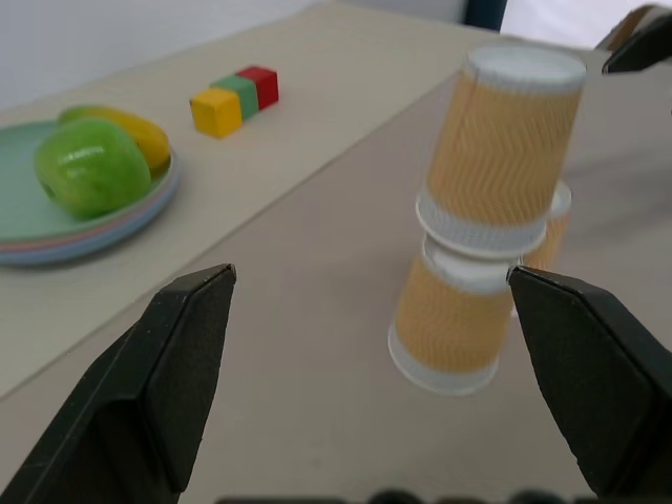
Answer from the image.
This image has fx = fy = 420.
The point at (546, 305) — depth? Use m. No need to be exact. About 0.09 m from the camera.
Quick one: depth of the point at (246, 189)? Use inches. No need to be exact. Its depth is about 16 in.
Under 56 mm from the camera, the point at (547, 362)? Nope
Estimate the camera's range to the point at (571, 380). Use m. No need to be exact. Close to 0.08 m.
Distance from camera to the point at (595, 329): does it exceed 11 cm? Nope
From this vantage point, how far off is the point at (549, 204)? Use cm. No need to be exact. Around 19 cm.
